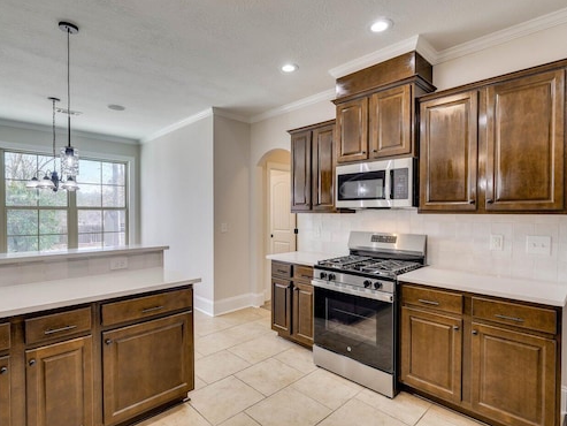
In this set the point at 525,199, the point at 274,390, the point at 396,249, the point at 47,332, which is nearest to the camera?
the point at 47,332

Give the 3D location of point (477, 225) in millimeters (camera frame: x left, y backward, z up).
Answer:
(-1579, -2596, -100)

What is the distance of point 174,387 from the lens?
7.35 feet

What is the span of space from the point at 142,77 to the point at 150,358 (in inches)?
109

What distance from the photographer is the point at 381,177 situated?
9.19 feet

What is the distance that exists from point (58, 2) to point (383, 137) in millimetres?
2536

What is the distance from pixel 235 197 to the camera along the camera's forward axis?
464 centimetres

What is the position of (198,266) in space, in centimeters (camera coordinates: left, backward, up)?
(122, -466, -77)

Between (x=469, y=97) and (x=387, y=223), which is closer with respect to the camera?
(x=469, y=97)

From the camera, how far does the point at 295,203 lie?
3754mm

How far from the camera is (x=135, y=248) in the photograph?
2.58 meters

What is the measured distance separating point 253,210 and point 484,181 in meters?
3.11

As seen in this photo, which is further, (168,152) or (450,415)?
(168,152)

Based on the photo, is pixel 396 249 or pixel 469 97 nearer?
pixel 469 97

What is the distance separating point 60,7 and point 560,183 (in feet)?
11.3

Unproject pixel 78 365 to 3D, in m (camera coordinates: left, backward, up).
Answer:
(1.16, -1.84, -0.87)

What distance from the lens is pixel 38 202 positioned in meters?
5.37

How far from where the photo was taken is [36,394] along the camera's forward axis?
5.60 ft

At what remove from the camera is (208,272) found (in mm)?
4441

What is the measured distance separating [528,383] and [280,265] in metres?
2.20

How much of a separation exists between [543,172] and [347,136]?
1539 millimetres

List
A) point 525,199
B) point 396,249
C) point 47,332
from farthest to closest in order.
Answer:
point 396,249, point 525,199, point 47,332

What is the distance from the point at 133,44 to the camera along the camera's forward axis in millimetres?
2744
